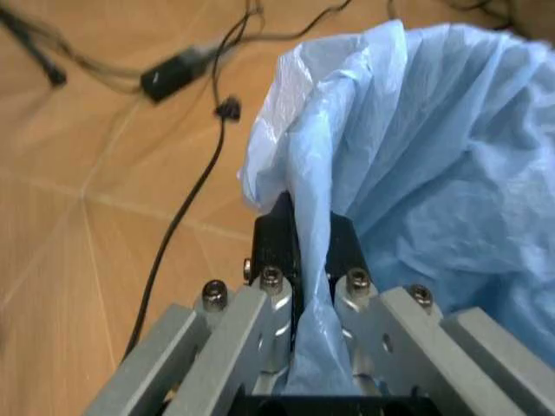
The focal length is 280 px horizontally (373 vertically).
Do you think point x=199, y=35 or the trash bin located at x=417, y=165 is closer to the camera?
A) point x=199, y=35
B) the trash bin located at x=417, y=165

B

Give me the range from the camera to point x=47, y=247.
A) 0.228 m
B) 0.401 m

B

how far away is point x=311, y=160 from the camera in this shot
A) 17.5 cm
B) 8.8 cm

B

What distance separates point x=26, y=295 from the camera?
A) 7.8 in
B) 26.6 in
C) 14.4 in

C

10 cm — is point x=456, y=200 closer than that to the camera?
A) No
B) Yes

A

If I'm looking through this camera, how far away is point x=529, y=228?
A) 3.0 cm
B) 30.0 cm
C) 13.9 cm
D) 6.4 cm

C

